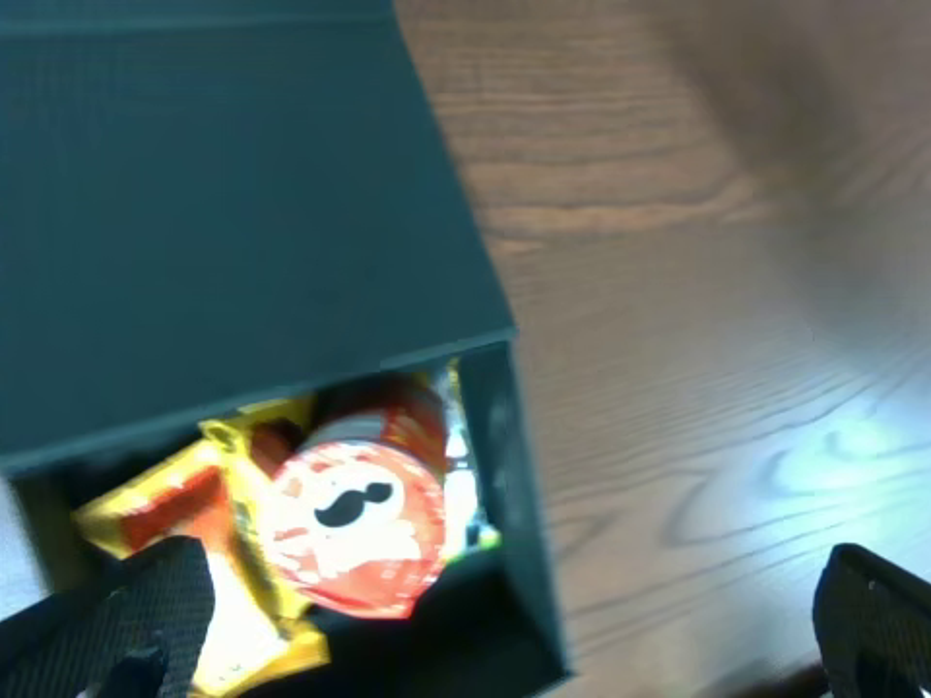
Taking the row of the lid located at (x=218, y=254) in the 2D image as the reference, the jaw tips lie below it.
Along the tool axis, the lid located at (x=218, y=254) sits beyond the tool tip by 7 inches.
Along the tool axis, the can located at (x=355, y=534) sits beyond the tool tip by 4 inches.
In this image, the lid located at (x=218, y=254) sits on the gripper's left.
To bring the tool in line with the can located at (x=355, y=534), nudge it left.
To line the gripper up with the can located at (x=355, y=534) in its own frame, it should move 2 inches to the left and 4 inches down.
